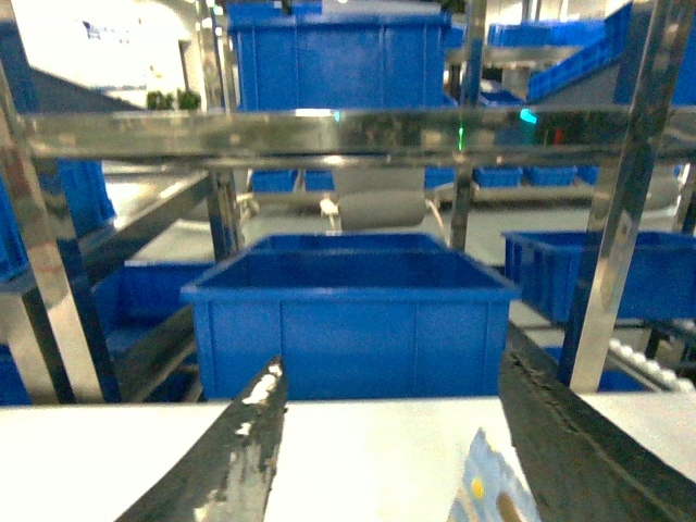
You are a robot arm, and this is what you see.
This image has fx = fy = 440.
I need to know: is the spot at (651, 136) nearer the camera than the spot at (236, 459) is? no
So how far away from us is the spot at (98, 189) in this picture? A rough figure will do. roughly 80 centimeters
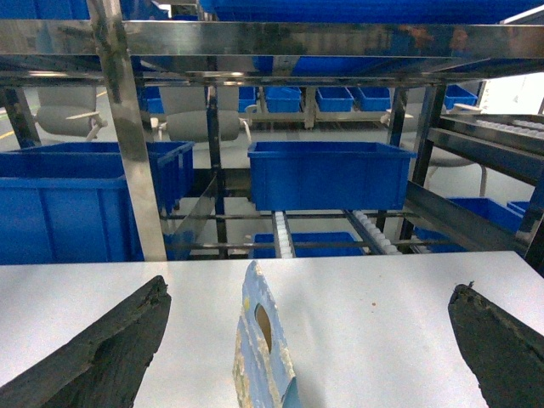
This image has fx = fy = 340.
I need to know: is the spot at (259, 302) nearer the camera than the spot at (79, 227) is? yes
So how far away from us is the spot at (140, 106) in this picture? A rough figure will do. roughly 45 centimeters
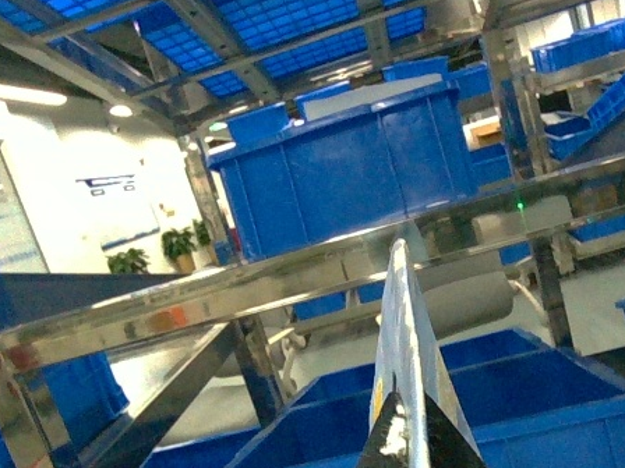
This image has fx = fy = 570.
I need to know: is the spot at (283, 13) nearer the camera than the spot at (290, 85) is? yes
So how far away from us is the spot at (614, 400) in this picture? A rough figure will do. roughly 52 centimeters
